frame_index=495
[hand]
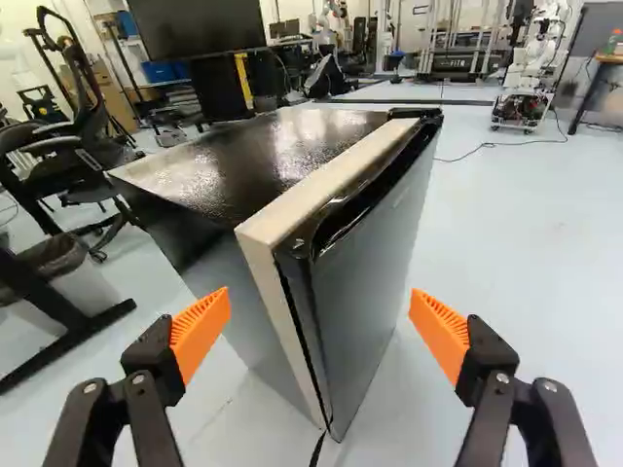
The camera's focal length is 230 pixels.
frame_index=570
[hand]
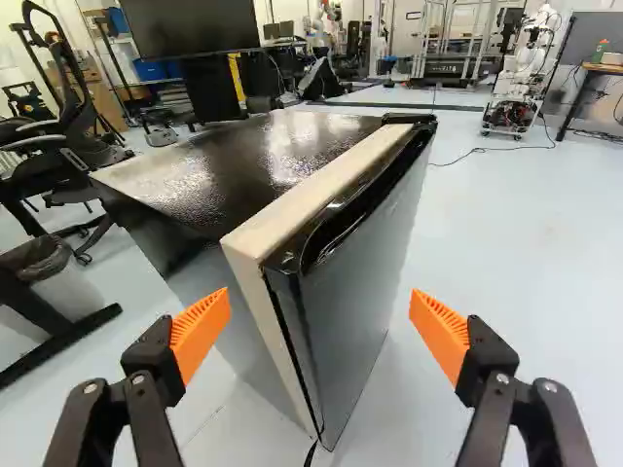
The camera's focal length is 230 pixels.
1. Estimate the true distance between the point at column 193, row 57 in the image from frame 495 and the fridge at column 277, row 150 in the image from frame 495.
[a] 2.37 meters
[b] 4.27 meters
b
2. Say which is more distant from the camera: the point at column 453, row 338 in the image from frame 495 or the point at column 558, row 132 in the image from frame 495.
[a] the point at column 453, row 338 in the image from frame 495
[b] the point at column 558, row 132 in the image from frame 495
b
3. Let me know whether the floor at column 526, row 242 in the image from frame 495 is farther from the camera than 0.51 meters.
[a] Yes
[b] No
a
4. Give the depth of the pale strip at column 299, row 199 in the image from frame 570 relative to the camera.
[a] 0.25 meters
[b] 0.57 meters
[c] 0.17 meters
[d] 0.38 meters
a
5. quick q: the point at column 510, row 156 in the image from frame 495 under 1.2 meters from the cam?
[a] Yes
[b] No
b
